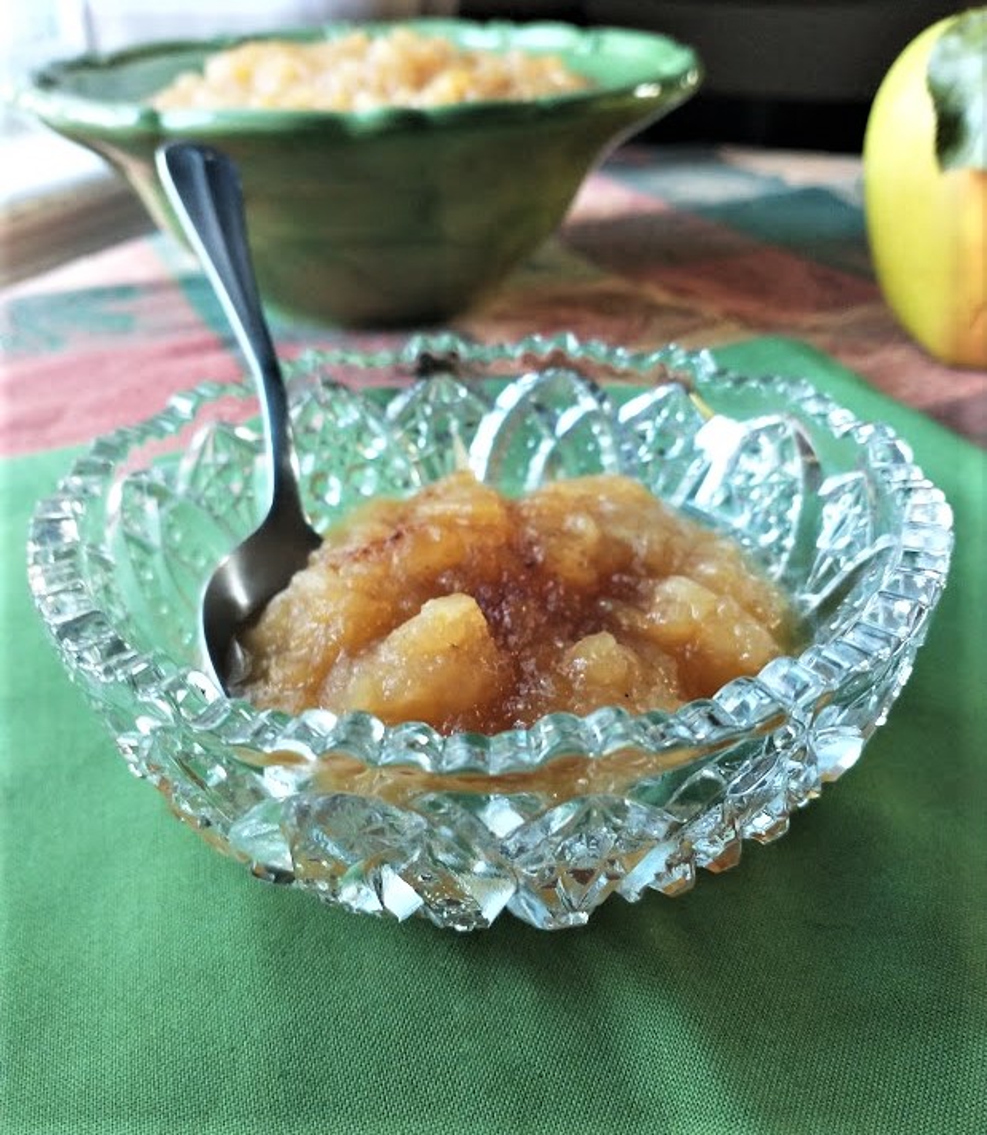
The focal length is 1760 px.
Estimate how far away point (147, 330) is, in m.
0.47
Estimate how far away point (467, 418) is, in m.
0.35
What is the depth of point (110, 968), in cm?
25.4
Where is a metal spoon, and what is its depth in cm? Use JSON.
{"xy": [243, 310], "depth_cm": 34.4}
